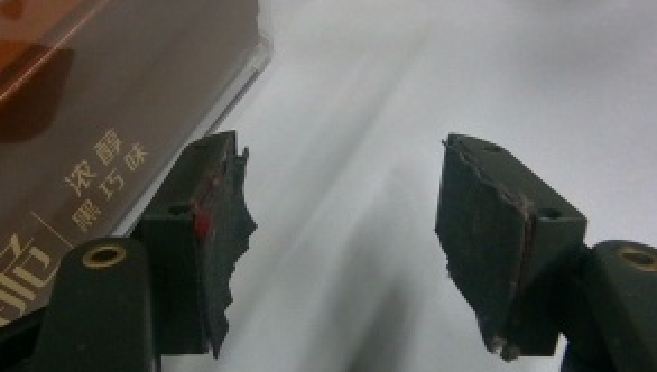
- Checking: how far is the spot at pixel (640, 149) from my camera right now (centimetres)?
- 14.5 centimetres or so.
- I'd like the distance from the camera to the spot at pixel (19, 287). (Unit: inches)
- It's roughly 3.8 inches from the lens.
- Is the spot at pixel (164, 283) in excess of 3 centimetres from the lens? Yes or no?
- yes
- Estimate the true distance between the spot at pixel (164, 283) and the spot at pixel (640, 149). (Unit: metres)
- It's about 0.139 metres.
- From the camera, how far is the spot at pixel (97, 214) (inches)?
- Depth: 4.3 inches.
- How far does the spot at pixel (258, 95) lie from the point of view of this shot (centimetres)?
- The camera is 15.1 centimetres from the spot at pixel (258, 95).
